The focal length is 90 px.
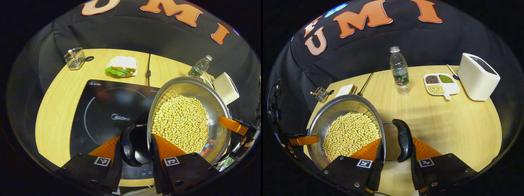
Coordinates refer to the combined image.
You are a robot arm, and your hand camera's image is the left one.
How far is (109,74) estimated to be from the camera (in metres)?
0.361

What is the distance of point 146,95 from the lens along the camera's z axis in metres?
0.269

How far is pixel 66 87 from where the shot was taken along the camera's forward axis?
30.7 centimetres

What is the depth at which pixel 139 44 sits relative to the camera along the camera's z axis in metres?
0.497

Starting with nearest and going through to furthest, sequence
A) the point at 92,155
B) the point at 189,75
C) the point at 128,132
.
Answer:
the point at 92,155 < the point at 128,132 < the point at 189,75

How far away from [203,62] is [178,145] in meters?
0.382

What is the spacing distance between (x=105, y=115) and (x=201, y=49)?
0.771m

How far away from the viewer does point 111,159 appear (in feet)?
0.221

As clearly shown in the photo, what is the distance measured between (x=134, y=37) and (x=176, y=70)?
1.189 feet

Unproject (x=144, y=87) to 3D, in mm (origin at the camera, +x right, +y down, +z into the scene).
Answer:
(45, -37, 280)

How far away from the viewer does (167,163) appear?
0.052 m

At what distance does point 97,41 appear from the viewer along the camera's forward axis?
48.9cm

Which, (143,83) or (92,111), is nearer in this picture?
(92,111)

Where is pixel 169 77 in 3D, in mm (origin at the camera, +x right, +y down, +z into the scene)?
(199, -123, 405)

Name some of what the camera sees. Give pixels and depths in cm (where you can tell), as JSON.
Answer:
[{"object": "wire basket", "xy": [74, 58]}, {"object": "sandwich", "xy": [121, 67], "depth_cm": 32.7}, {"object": "desk", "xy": [55, 109]}, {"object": "black induction cooktop", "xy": [104, 109], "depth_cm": 23.0}, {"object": "steel pot", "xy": [215, 109]}]

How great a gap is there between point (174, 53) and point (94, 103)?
637 mm

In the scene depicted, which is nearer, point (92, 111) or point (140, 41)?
point (92, 111)

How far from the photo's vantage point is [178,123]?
175mm
